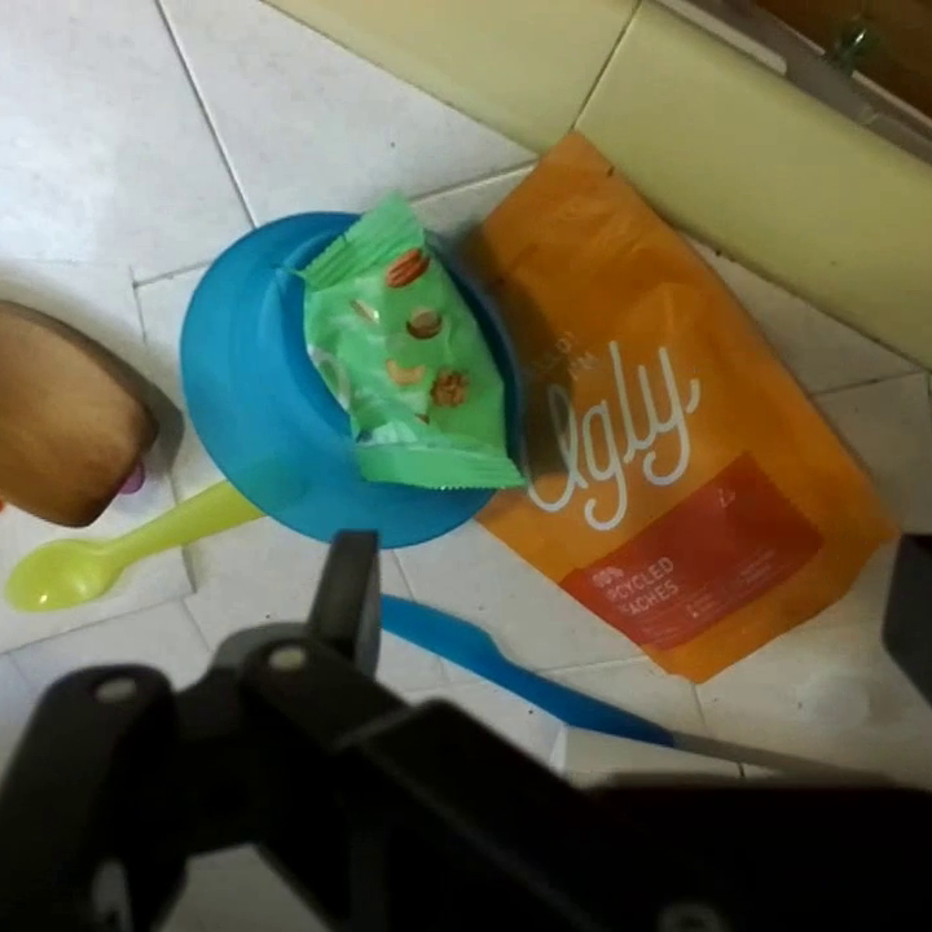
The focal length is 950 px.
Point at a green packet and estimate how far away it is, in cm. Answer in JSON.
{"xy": [409, 363], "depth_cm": 29.7}
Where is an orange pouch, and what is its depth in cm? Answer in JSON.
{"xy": [704, 427], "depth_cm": 32.8}
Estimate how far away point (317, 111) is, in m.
0.319
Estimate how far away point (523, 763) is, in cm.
8.9
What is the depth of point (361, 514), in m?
0.352
